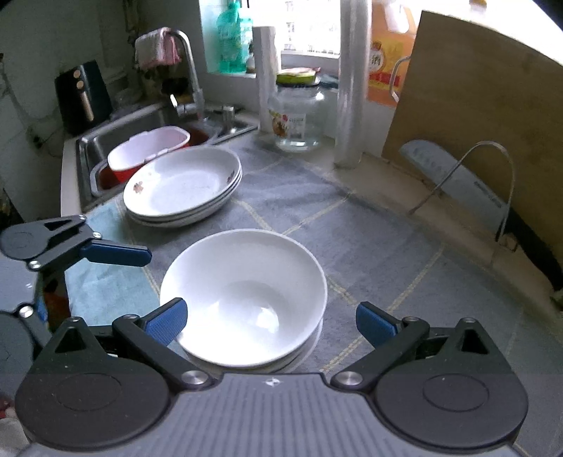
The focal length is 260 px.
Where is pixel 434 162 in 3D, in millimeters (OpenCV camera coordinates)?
(213, -102, 286)

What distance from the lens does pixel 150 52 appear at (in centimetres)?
51.7

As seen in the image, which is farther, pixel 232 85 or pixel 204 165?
pixel 232 85

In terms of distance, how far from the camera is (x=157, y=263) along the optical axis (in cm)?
30.1

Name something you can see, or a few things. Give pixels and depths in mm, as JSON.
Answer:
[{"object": "sink", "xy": [94, 153], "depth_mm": 774}]

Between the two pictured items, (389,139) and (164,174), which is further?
(164,174)

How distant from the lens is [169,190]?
0.39 meters

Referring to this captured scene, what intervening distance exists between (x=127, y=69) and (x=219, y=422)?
1613 mm

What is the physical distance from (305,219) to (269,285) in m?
0.16

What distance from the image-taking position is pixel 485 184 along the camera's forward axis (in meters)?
0.24

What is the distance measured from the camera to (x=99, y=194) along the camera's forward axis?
1.497ft

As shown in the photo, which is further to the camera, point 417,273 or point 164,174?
point 164,174

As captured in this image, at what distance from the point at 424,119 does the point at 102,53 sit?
1.71 meters

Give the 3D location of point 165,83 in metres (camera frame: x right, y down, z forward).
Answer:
(-0.431, -0.638, 0.861)

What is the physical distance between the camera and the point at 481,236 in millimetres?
300

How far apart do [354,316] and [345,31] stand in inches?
15.06

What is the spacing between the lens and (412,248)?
296mm

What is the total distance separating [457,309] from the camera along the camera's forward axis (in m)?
0.23
